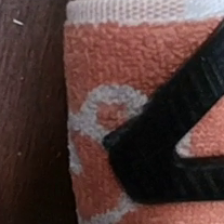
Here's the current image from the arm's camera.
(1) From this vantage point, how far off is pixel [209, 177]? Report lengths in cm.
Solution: approx. 7.9 centimeters
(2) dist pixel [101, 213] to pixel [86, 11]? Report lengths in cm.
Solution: approx. 5.0 centimeters
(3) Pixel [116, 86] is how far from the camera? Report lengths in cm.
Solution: approx. 8.2 centimeters
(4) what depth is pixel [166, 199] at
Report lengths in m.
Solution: approx. 0.084 meters
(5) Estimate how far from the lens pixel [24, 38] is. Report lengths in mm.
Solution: approx. 106 millimeters
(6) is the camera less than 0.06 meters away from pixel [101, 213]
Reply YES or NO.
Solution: NO
